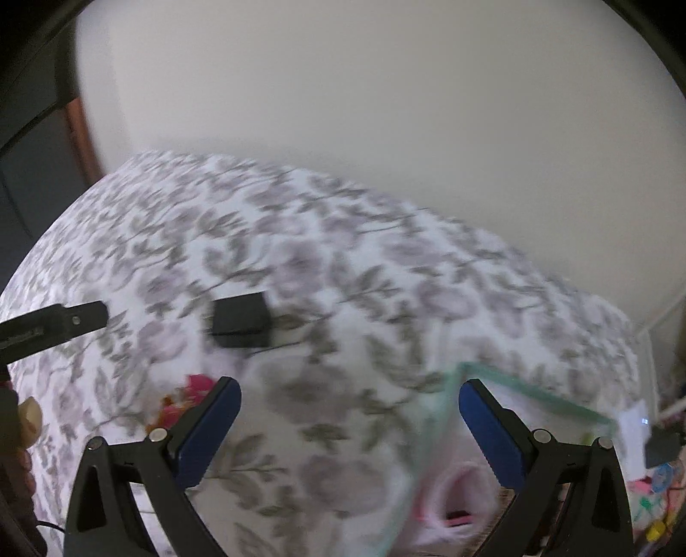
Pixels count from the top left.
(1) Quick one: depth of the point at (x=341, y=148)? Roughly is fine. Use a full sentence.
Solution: The point at (x=341, y=148) is at a depth of 36 cm.
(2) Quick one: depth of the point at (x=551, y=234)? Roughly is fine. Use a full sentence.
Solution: The point at (x=551, y=234) is at a depth of 30 cm.
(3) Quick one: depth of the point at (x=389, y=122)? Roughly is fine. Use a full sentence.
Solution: The point at (x=389, y=122) is at a depth of 31 cm.
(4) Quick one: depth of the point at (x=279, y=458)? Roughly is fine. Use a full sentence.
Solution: The point at (x=279, y=458) is at a depth of 17 cm.
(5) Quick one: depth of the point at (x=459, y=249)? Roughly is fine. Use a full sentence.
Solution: The point at (x=459, y=249) is at a depth of 31 cm.
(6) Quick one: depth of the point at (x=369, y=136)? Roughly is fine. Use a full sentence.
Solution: The point at (x=369, y=136) is at a depth of 33 cm.
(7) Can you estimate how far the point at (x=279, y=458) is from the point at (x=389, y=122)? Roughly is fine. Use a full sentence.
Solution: The straight-line distance between the point at (x=389, y=122) and the point at (x=279, y=458) is 41 cm.
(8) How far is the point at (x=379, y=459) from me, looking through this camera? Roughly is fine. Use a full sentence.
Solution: From the look of it, the point at (x=379, y=459) is 17 cm from the camera.
